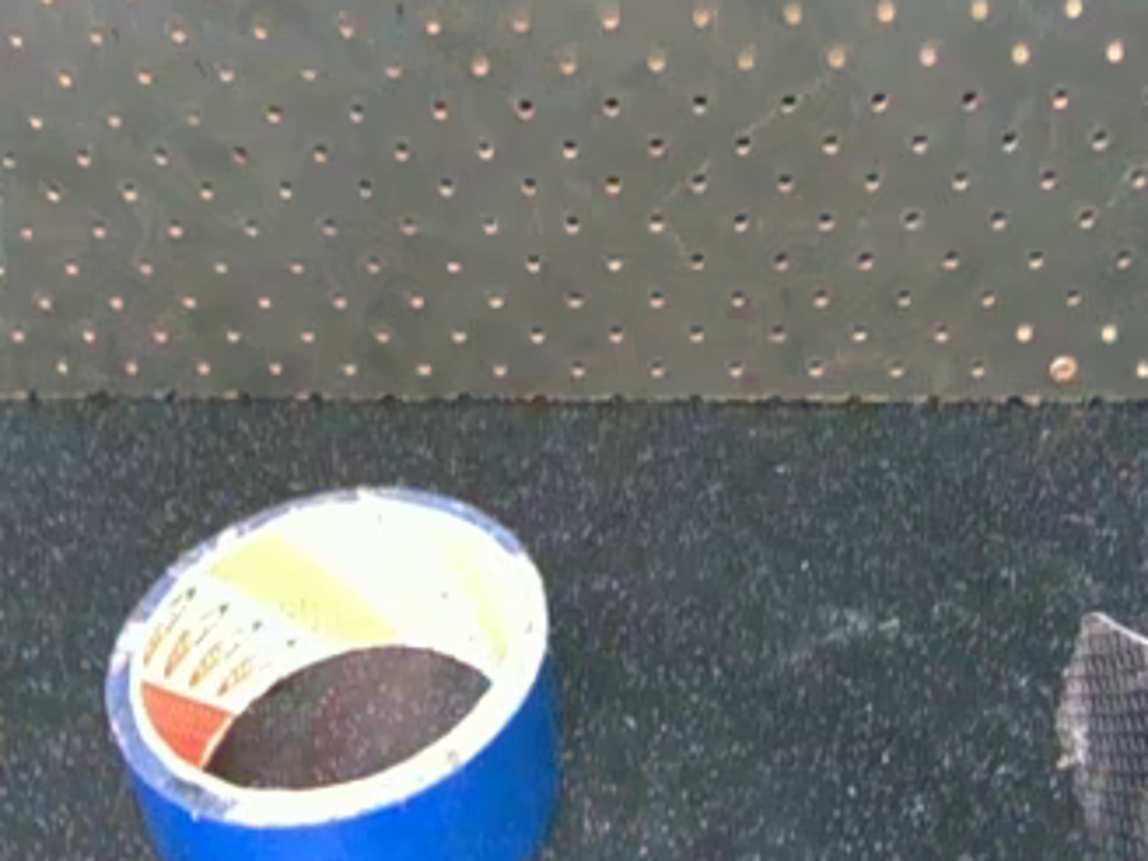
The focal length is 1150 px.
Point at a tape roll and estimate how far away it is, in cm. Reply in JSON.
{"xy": [376, 568], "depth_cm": 28.6}
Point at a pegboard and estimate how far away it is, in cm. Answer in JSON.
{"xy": [834, 19], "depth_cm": 31.8}
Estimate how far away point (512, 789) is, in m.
0.235
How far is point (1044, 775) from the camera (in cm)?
25.7
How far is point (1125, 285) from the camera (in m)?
0.346
